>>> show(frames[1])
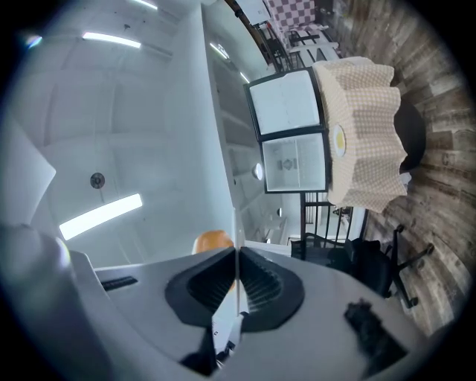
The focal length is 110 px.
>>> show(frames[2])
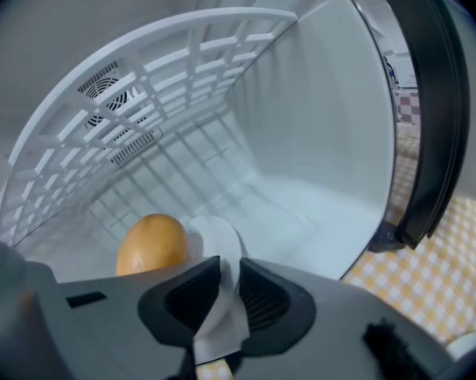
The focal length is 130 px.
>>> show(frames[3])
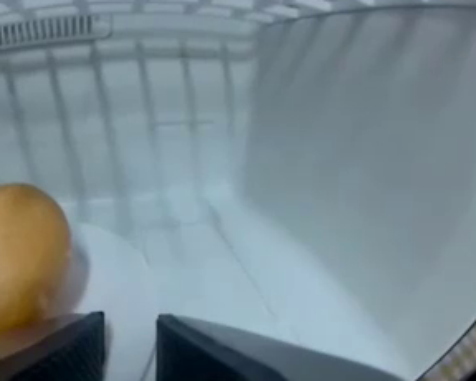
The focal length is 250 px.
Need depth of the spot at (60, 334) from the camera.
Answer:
0.2 ft.
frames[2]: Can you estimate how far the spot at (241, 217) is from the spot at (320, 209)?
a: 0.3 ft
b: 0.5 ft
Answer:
a
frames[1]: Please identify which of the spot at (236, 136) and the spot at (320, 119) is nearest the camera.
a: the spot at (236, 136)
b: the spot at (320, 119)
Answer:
b
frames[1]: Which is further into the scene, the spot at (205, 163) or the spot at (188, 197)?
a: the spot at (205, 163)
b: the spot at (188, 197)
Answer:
b
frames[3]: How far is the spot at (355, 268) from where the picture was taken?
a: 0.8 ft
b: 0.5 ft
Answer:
b
